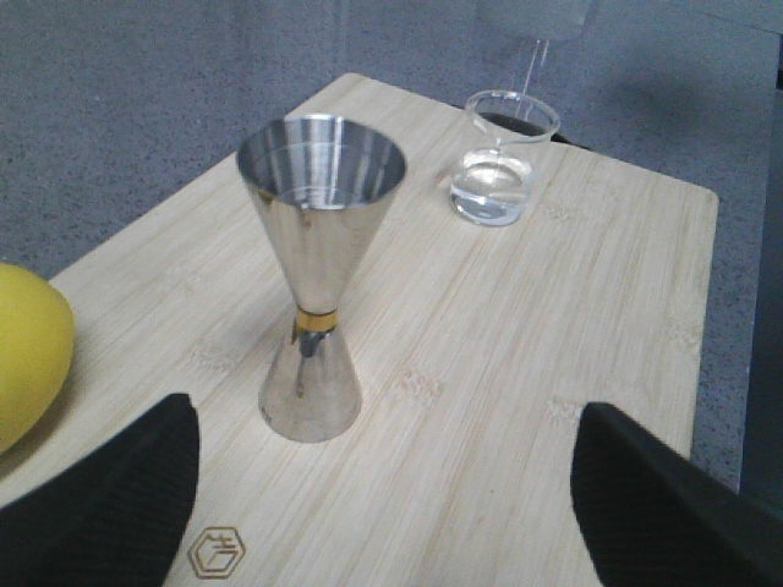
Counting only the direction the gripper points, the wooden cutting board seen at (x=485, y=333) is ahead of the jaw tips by 15.5 centimeters.
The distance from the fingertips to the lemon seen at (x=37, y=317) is 14.3 centimeters.
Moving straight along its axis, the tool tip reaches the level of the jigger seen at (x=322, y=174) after 9.0 centimeters.
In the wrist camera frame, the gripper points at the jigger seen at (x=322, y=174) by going up.
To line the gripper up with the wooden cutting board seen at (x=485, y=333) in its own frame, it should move 4.6 centimeters right and 5.5 centimeters down.
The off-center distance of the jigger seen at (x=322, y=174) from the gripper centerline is 2.0 centimeters left.
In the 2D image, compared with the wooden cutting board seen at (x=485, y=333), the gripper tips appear lower.
